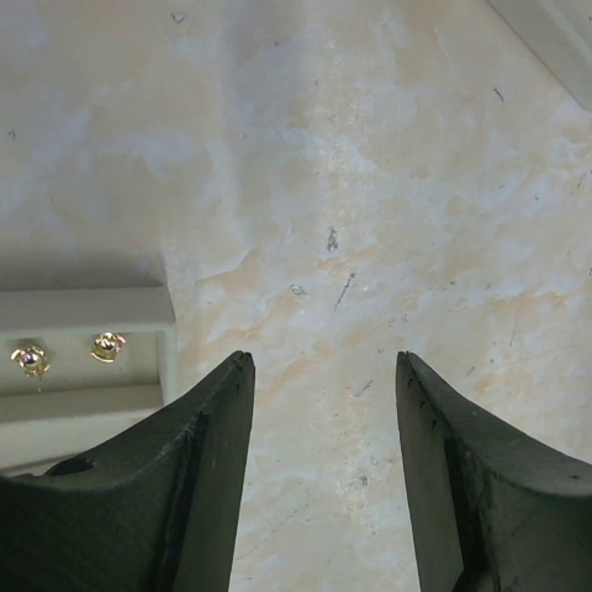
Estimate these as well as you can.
**Robot, how far are your fingertips from the tiny gold stud at (105, 350)?**
9.7 cm

